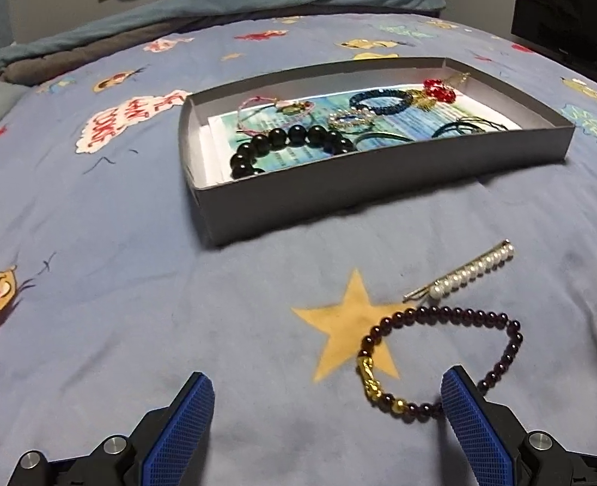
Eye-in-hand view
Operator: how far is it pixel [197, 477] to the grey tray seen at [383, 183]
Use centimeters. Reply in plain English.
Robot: In the real scene, pixel [197, 477] and the grey tray seen at [383, 183] are separated by 16.6 centimeters, point to point.
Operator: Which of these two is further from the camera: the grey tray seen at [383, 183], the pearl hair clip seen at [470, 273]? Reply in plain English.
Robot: Comparing the pearl hair clip seen at [470, 273] and the grey tray seen at [383, 183], the more distant object is the grey tray.
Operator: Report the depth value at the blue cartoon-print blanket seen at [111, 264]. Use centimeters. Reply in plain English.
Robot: In this image, the depth of the blue cartoon-print blanket seen at [111, 264] is roughly 17.2 centimeters.
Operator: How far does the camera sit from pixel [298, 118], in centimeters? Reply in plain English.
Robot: Looking through the camera, pixel [298, 118] is about 28.4 centimeters away.
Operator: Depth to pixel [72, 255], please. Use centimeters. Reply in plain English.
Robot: In camera coordinates, pixel [72, 255] has a depth of 18.4 centimeters.
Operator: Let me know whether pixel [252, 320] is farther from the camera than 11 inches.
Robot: no
